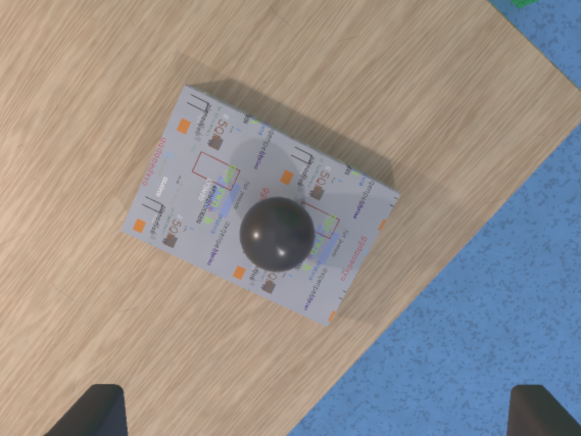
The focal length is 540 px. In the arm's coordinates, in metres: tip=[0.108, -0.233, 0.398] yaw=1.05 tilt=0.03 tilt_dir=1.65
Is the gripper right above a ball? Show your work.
Ball: at (277, 234)
Going straight down, the gripper lands at: (307, 184)
Error right in the image ≈ -0.025 m
Error up in the image ≈ -0.029 m
Image right, in the arm's axes = (cos(yaw), sin(yaw)) = (cos(1.05), sin(1.05)) = (0.498, 0.867)
Image up, in the arm's axes = (-sin(yaw), cos(yaw)) = (-0.867, 0.498)
Move = error right · image right + error up · image up = -0.025 · (0.498, 0.867) + (-0.029) · (-0.867, 0.498) = (0.013, -0.036) m
Target = tip + move = (0.108, -0.233) + (0.013, -0.036) = (0.121, -0.269) m
Length of the move = √(0.013² + (-0.036)²) = 0.038 m
Lined up (within 0.02 m)? 0.038 ≥ 0.02, so no
